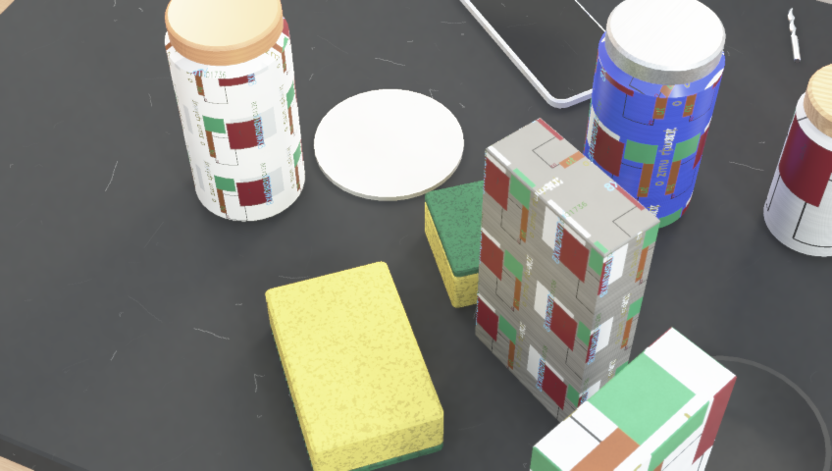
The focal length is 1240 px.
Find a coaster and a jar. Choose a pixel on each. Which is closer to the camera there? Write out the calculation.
Coaster: at (389, 144), depth ~ 84.7 cm
Jar: at (655, 99), depth ~ 70.6 cm
Comparison: 70.6 < 84.7
Closer: jar
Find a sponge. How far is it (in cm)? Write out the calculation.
Pixel: (354, 371)
Edges: (289, 389), (419, 350)
Apparent size = sqrt((419 - 289)**2 + (389 - 350)**2) = 136 px
True size ~ 7.6 cm
Distance = focal length * true size / apparent size = 1240 * 7.6 / 136 = 69.3 cm
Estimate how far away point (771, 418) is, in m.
0.70
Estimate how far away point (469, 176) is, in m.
0.83
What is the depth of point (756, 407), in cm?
70.6
